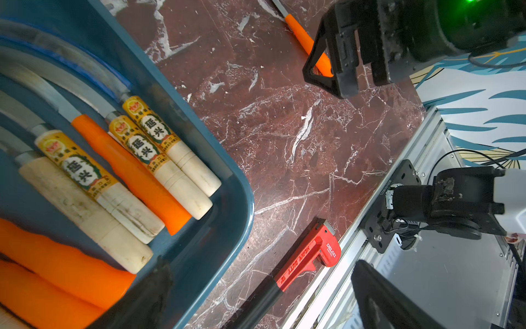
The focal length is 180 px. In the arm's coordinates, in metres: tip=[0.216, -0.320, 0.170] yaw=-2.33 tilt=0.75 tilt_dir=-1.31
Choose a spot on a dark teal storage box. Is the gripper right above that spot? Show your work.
Dark teal storage box: at (201, 250)
Going straight down, the gripper lands at: (212, 226)
Error right in the picture ≈ -0.011 m
Error up in the picture ≈ -0.023 m
Picture right, in the arm's axes = (cos(yaw), sin(yaw)) = (cos(-2.33), sin(-2.33)) = (-0.688, -0.725)
Picture up, in the arm's axes = (-sin(yaw), cos(yaw)) = (0.725, -0.688)
Move = error right * picture right + error up * picture up = -0.011 * (-0.688, -0.725) + (-0.023) * (0.725, -0.688) = (-0.009, 0.024) m
New position = tip + move = (0.216, -0.320) + (-0.009, 0.024) = (0.207, -0.296) m
Distance to move = sqrt((-0.009)^2 + 0.024^2) = 0.026 m
Lined up (within 0.02 m)? 0.026 >= 0.02, so no
